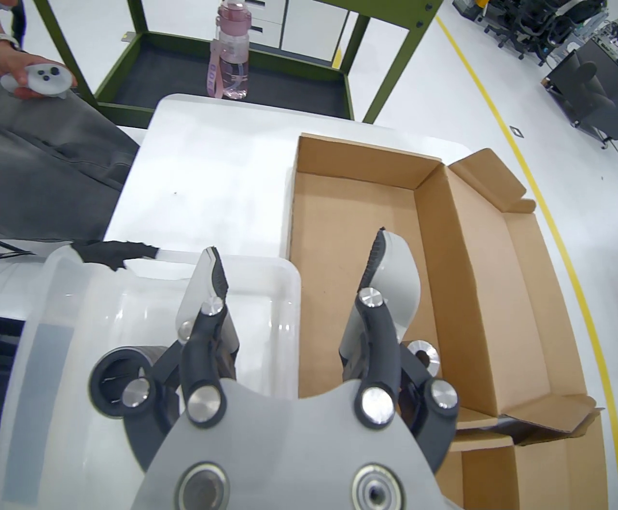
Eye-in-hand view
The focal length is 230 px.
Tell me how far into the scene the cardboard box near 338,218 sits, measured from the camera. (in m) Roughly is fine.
0.34m.
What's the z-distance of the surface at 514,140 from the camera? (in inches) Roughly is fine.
64in.
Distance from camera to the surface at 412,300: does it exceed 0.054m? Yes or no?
Yes.
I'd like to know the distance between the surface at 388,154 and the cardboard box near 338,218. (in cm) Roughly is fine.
11cm.
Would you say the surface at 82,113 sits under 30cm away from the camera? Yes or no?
No.
